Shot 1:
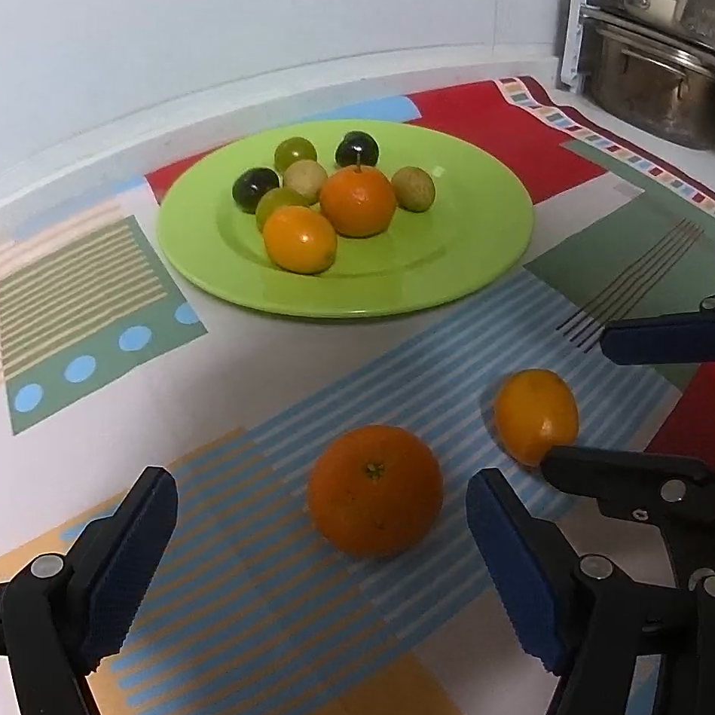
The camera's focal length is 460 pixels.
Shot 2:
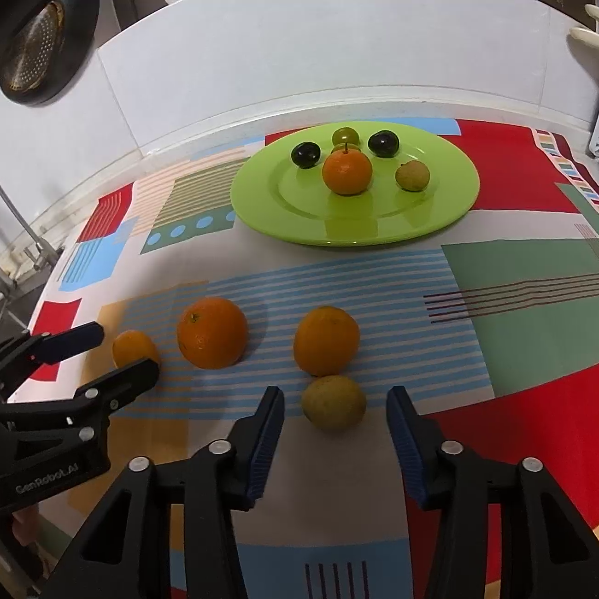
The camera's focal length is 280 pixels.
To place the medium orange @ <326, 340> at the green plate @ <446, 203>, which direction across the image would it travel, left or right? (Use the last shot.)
right
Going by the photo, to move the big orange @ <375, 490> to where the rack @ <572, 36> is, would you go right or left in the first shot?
right
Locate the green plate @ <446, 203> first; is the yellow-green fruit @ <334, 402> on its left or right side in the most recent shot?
left
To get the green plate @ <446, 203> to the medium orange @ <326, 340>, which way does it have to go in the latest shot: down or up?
down
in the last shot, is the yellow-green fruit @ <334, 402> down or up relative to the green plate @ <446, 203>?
down
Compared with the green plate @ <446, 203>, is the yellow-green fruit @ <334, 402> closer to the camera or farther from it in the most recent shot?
closer
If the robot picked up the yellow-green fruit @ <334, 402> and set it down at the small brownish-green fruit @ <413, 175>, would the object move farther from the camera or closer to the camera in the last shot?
farther
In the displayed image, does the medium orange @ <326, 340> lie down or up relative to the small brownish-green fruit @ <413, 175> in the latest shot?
down
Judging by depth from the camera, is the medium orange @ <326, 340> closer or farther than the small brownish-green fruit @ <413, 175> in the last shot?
closer
